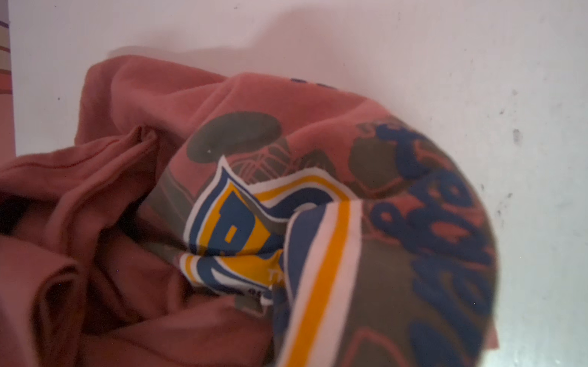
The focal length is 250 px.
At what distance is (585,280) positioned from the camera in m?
0.10

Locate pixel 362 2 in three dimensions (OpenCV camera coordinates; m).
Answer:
(0.034, -0.083, 0.121)

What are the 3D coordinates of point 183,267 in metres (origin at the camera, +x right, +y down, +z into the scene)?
(-0.048, 0.034, 0.116)

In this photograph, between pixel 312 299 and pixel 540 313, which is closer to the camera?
pixel 312 299

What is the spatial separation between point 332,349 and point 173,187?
0.09 metres

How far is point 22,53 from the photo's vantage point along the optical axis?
0.20m

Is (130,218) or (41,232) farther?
(130,218)

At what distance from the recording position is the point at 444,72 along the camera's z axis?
0.11 meters

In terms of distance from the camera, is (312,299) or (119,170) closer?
(312,299)

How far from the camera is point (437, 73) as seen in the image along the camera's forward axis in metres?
0.11

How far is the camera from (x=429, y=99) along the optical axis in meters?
0.12

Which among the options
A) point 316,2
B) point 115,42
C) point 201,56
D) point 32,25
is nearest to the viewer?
point 316,2

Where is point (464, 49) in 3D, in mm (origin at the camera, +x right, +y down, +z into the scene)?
(78, -57, 109)

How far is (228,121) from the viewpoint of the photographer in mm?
104

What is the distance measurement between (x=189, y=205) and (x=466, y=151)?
0.413ft

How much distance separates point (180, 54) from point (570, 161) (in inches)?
8.06

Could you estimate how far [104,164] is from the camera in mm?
127

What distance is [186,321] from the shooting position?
0.358 ft

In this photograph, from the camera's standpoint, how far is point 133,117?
0.454ft

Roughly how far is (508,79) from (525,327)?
0.10 metres

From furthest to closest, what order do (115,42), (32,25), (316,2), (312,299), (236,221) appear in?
(32,25)
(115,42)
(316,2)
(236,221)
(312,299)

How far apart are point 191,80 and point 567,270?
196 millimetres

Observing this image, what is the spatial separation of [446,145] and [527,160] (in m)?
0.03
